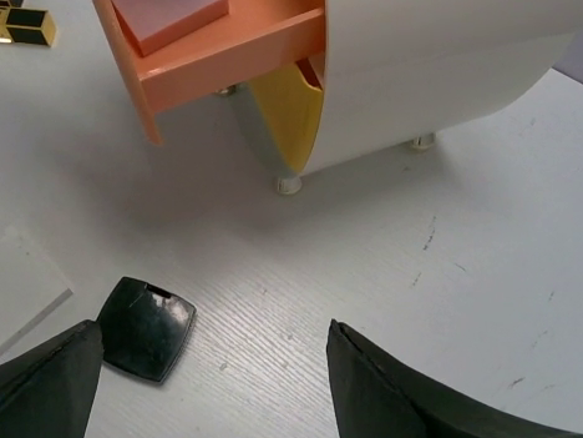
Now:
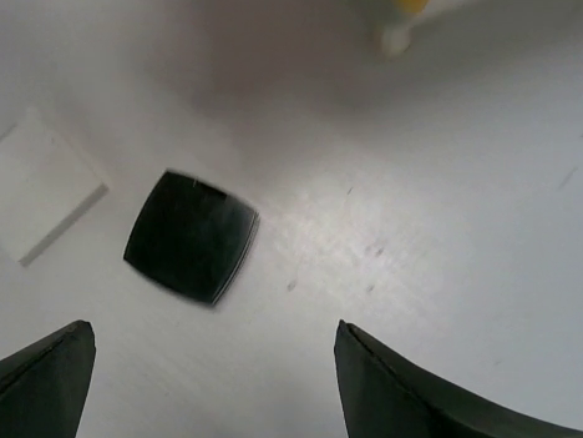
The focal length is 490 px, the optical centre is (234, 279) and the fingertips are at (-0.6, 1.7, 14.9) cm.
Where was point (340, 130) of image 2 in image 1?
[254, 246]
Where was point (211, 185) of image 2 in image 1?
[158, 287]
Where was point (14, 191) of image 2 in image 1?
out of view
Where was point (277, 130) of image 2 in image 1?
[207, 246]
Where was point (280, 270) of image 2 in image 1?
[214, 353]
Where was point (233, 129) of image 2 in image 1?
[172, 245]
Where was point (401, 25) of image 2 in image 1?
[291, 177]
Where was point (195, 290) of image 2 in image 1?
[146, 371]
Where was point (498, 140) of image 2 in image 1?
[367, 255]
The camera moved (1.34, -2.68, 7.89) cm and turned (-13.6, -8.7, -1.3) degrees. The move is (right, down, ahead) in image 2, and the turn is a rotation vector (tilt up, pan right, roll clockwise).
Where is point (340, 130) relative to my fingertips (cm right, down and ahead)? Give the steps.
Match in image 1: (254, 246)
Lens distortion: small
Without the rotation = (254, 246) rotated by (13.6, 8.7, 1.3) degrees = (335, 124)
Shift in y = 124 − 130 = -6 px, too small to triangulate
Depth ≈ 30.1 cm
Right of the camera = (x − centre x) × depth ÷ focal length = (340 − 234) × 30.1 ÷ 490 = 6.5 cm
Down from the camera = (y − centre y) × depth ÷ focal length = (130 − 279) × 30.1 ÷ 490 = -9.2 cm
Offset = (right, down, depth) − fingertips = (6.5, -9.2, 30.1) − (-0.6, 1.7, 14.9) = (7.1, -10.9, 15.2) cm
Is that point where the fingertips would close? no
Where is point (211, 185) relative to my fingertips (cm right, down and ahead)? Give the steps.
Match in image 1: (158, 287)
Lens distortion: small
Without the rotation = (158, 287) rotated by (13.6, 8.7, 1.3) degrees = (234, 168)
Shift in x = 234 − 211 = 23 px
Pixels from centre = 234 − 234 = 0 px
Depth = (focal length × move right − pixels from centre × move ahead) ÷ shift = (490 × 1.34 − 0 × 7.89) ÷ 23 = (656.6 − 0) ÷ 23 = 656.6 ÷ 23 = 28.5 cm
Right of the camera = (x − centre x) × depth ÷ focal length = (211 − 234) × 28.5 ÷ 490 = -1.3 cm
Down from the camera = (y − centre y) × depth ÷ focal length = (185 − 279) × 28.5 ÷ 490 = -5.5 cm
Offset = (right, down, depth) − fingertips = (-1.3, -5.5, 28.5) − (-0.6, 1.7, 14.9) = (-0.7, -7.2, 13.6) cm
Is that point where the fingertips would close? no
